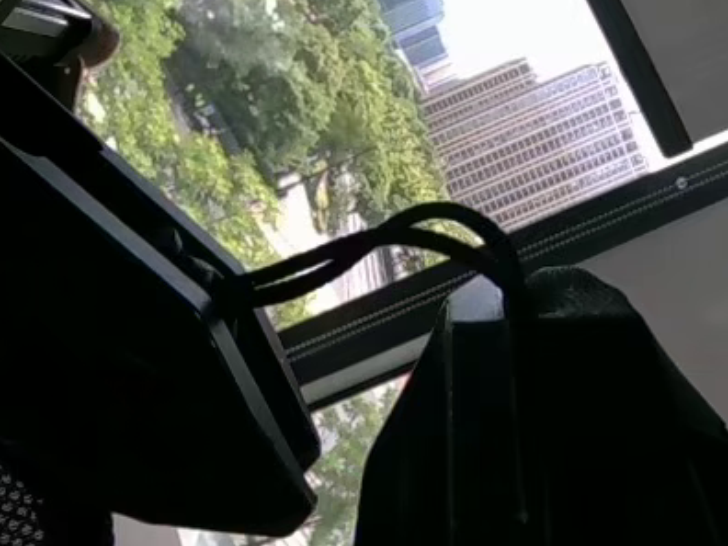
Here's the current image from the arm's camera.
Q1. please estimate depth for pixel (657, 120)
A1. That's 58.5 centimetres.

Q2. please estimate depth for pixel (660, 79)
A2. That's 58.6 centimetres.

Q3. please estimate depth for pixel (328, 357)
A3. That's 69.8 centimetres.

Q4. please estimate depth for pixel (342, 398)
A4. That's 78.0 centimetres.

